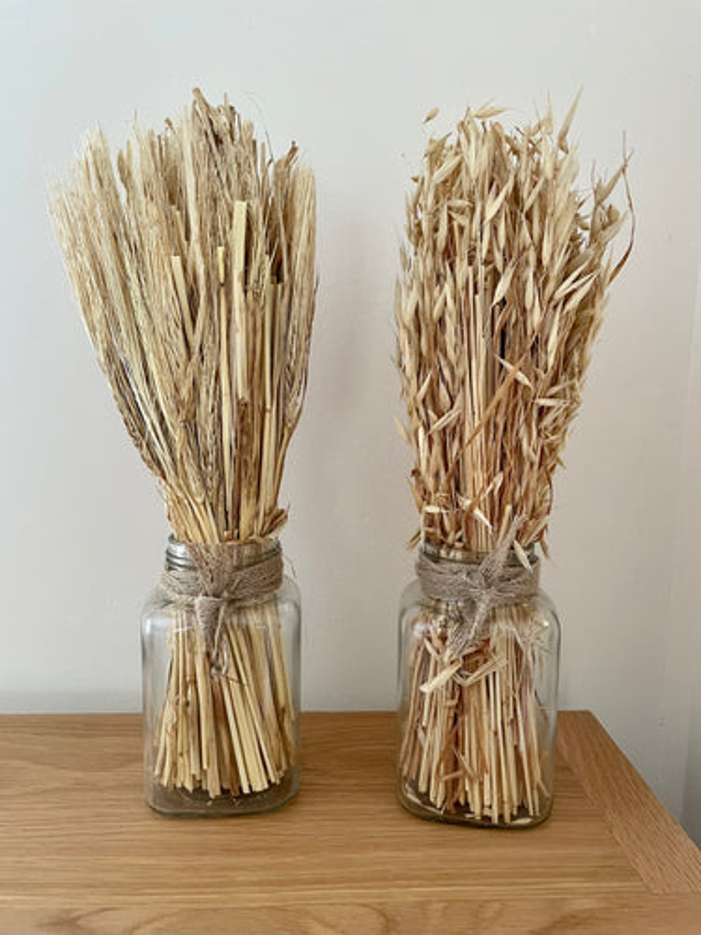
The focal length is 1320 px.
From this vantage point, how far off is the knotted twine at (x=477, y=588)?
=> 81.2 cm
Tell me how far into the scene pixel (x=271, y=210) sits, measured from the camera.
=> 81.8 cm
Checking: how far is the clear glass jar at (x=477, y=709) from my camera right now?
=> 82.1 cm
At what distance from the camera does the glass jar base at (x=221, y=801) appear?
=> 84.3 cm
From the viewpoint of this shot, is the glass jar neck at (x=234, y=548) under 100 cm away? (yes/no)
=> Yes
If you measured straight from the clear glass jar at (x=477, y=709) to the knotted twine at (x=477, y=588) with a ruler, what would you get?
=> 7.7 cm
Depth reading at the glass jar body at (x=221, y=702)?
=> 82.8 cm
